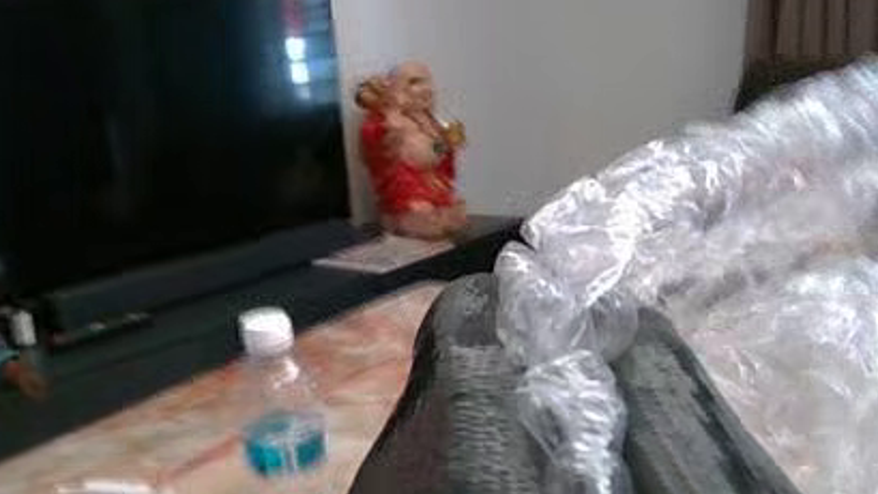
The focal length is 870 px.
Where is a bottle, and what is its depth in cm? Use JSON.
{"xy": [284, 424], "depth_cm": 51.9}
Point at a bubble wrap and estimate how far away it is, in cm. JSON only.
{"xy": [861, 243], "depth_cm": 11.6}
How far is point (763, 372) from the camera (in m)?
0.108
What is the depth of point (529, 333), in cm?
7.4
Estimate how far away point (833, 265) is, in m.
0.116
